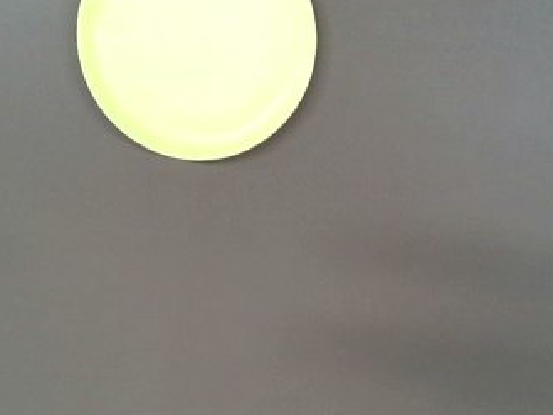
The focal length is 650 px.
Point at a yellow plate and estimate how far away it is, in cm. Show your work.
Pixel: (195, 32)
Endpoints: (78, 36), (315, 36)
Size in pixels = 315 − 78 = 237 px
True size ≈ 18.4 cm
Depth = focal length × true size / size in pixels = 650 × 18.4 / 237 = 50.5 cm
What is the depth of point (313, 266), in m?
0.563
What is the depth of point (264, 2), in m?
0.506
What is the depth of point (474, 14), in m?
0.513
